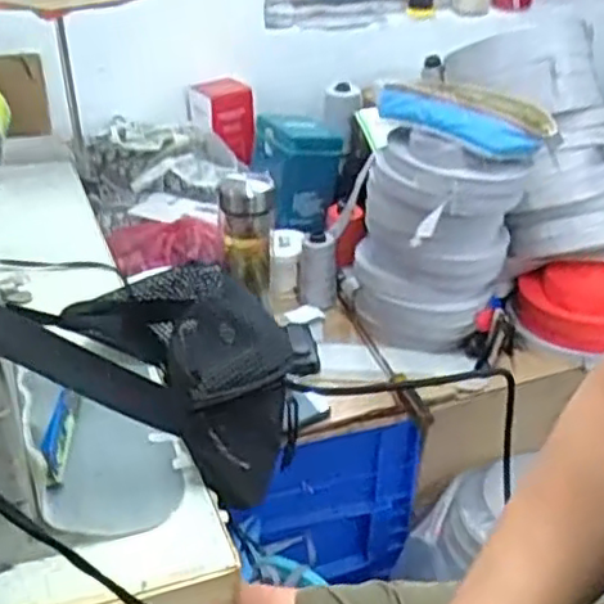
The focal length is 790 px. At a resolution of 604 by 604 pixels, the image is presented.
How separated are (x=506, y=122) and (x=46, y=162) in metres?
0.554

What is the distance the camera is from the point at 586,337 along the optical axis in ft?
3.388

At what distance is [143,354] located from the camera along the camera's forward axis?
61.3 centimetres

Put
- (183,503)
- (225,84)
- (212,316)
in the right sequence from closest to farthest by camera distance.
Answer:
(183,503)
(212,316)
(225,84)

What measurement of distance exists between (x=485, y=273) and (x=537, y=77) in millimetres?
274

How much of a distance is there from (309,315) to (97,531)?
710mm

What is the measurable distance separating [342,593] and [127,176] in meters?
0.889

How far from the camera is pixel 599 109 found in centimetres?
112.0

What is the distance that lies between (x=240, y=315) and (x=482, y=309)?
0.580m

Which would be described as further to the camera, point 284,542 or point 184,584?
point 284,542

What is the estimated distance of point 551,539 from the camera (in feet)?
1.378

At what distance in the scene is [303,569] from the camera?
1033 mm

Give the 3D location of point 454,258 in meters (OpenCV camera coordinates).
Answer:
(0.200, -0.056, 1.042)

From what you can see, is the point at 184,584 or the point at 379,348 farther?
the point at 379,348

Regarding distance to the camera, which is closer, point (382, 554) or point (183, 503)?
point (183, 503)

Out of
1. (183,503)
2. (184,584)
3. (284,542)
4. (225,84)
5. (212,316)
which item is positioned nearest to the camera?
(184,584)

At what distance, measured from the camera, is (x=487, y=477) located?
1.153 m

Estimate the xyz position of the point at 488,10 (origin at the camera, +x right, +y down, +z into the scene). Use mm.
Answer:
(374, -580, 1619)

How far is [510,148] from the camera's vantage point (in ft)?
3.156

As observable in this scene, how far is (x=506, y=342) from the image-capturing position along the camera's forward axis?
3.475ft

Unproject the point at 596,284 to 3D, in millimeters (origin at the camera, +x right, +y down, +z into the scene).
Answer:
(395, -23, 1061)

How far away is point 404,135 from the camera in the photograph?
1.031 meters

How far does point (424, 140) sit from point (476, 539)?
538 millimetres
